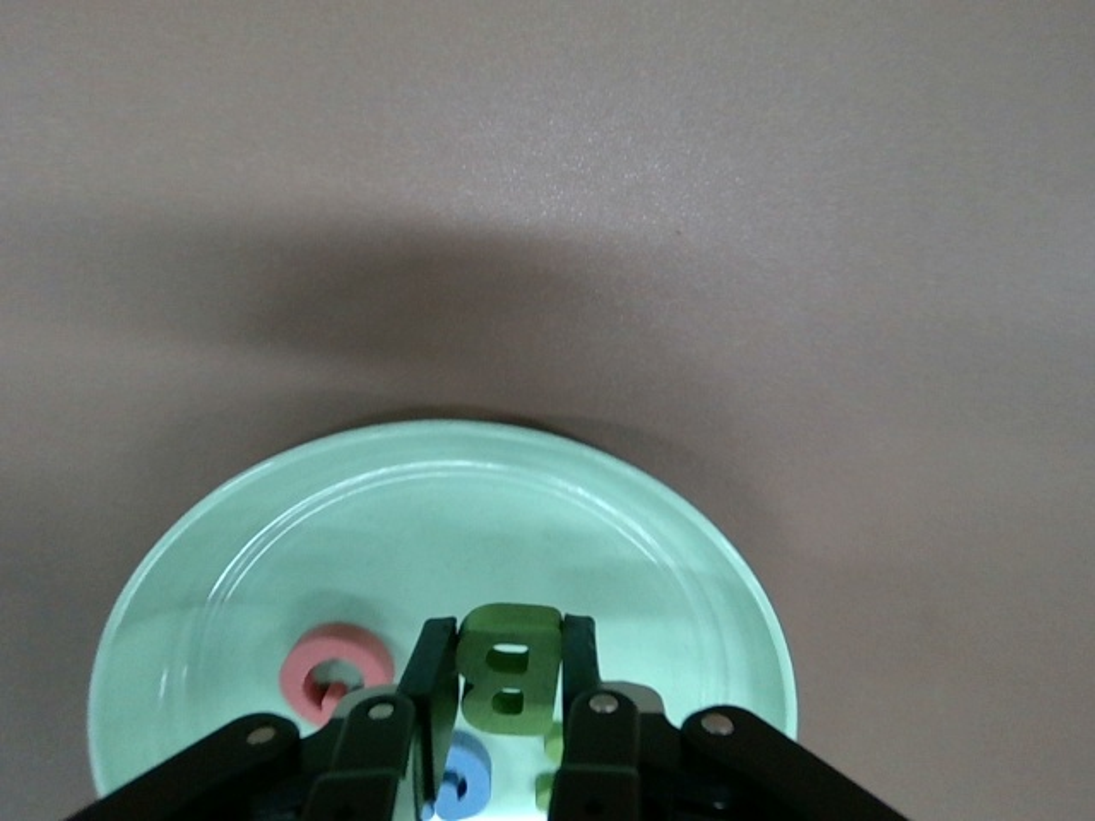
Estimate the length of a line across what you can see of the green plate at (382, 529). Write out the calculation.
Actual span ≈ 17.2 cm
Edges: (110, 620), (746, 566)
Apparent span = √((746 − 110)² + (620 − 566)²) = 638 px
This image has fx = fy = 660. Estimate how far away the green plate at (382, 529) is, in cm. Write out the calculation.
Distance from the camera = focal length × actual span ÷ apparent span = 660 × 17.2 ÷ 638 = 17.8 cm
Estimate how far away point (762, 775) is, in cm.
9.6
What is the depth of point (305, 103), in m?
0.167
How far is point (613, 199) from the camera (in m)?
0.176
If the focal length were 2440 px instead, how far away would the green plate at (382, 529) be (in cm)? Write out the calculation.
Distance from the camera = focal length × actual span ÷ apparent span = 2440 × 17.2 ÷ 638 = 65.8 cm
